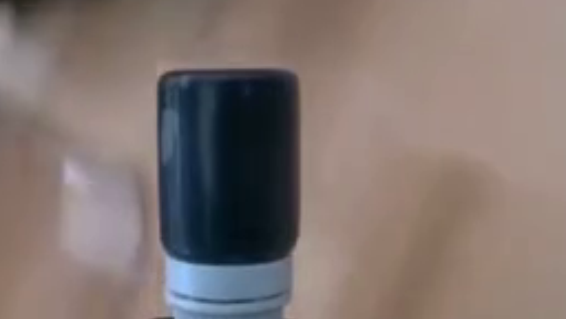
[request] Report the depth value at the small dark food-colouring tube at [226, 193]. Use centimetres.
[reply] 9.1 cm
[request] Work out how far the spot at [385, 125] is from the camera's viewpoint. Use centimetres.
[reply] 17.9 cm
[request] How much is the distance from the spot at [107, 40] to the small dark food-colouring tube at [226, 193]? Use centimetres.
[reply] 16.5 cm
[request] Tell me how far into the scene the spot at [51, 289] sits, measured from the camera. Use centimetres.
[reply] 22.1 cm
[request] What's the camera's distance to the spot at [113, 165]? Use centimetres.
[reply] 22.3 cm
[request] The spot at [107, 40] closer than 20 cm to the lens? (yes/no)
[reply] no
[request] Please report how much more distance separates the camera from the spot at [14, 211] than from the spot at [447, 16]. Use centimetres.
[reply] 6.2 cm
